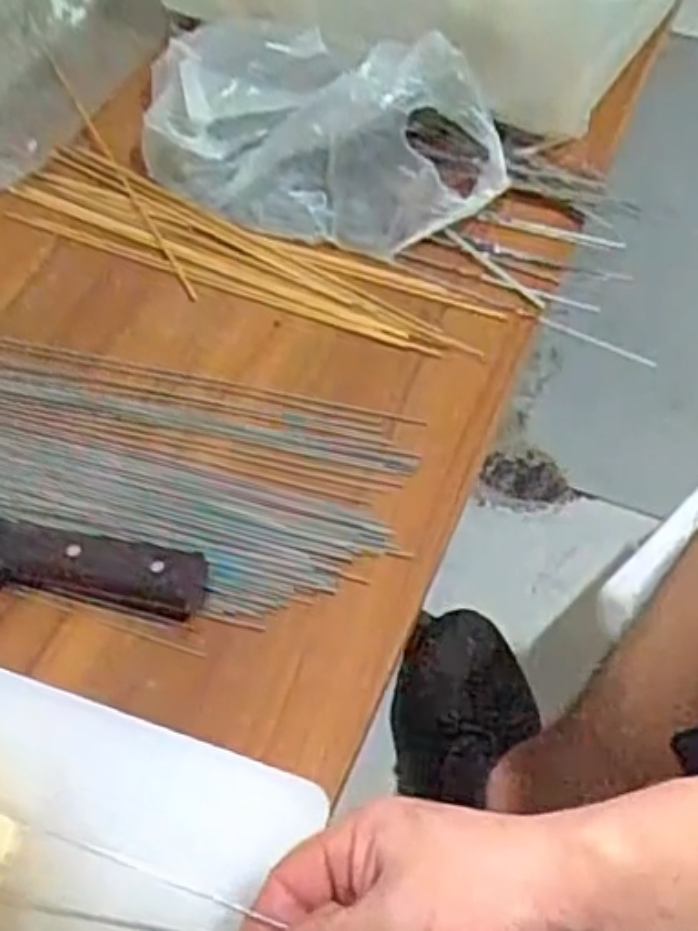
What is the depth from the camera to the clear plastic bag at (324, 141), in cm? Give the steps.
Edge pixels: (142, 132), (505, 158)
Real span across the line of sight ≈ 25.0 cm
Span in pixels = √((505 − 142)² + (158 − 132)²) = 364 px
Focal length ≈ 1030 px
Distance = focal length × real span / span in pixels = 1030 × 25.0 / 364 = 70.7 cm
